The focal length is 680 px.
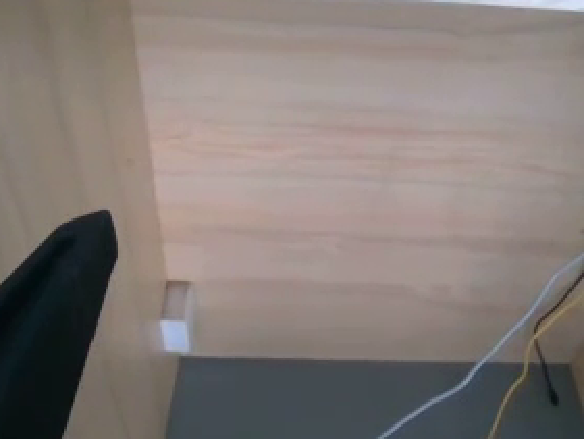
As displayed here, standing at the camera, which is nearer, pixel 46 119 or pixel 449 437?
pixel 46 119

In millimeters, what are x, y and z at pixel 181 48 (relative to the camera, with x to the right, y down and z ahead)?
(-129, -199, 857)

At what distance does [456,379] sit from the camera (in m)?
1.253

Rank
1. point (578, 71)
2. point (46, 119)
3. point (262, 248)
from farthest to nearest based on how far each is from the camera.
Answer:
point (262, 248) > point (578, 71) > point (46, 119)

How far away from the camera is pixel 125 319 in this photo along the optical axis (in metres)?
0.834

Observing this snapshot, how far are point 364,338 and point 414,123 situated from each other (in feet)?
1.523

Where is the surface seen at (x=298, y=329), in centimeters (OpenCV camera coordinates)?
(1.1, 19.6, 122.4)

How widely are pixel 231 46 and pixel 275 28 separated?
5.8cm

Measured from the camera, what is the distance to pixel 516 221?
104.8cm

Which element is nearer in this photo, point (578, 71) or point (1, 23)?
point (1, 23)

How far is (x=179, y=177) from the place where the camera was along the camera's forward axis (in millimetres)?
993

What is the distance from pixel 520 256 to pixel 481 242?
77 millimetres

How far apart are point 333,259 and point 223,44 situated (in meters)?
0.395

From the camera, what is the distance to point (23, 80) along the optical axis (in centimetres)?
47.7

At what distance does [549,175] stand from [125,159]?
1.905 ft

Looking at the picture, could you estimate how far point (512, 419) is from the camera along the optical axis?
1.201 meters

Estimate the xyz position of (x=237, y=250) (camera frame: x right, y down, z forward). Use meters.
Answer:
(-0.082, 0.051, 1.091)

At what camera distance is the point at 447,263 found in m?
1.112

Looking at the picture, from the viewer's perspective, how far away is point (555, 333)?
1218 mm

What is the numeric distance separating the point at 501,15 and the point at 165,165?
18.65 inches

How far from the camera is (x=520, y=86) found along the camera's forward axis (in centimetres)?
88.9

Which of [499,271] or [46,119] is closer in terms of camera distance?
[46,119]

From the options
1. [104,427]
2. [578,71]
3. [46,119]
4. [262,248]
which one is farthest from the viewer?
[262,248]
